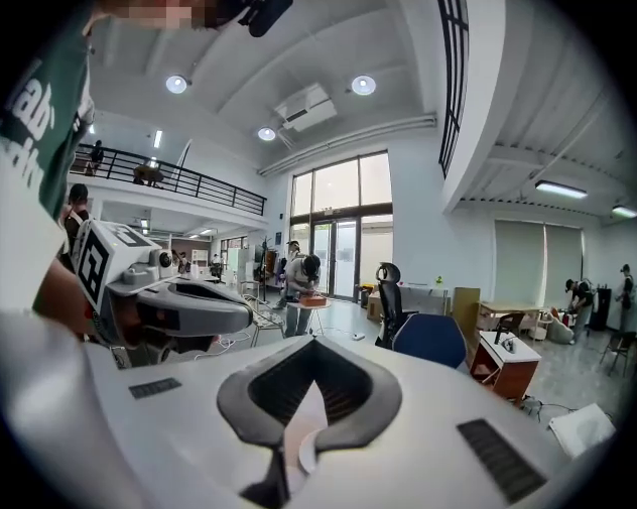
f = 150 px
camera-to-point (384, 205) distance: 3.75 m
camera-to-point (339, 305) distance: 3.68 m
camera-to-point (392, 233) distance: 3.67 m
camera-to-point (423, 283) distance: 2.93 m
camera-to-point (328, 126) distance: 4.04 m
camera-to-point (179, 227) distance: 5.19 m
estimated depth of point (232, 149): 4.38 m
